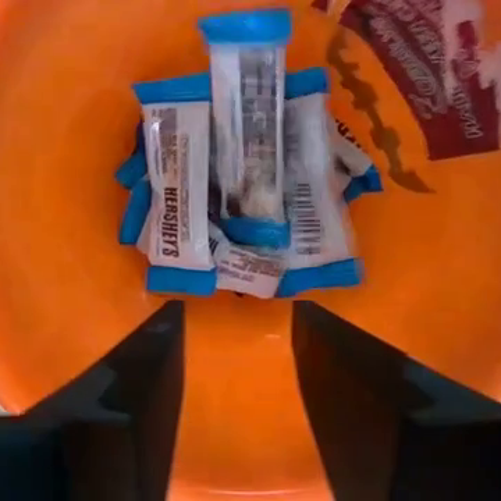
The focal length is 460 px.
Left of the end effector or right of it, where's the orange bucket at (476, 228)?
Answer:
right
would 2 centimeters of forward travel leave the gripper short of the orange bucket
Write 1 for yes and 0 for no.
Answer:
1
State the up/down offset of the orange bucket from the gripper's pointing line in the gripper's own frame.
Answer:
up: 1.2 centimeters
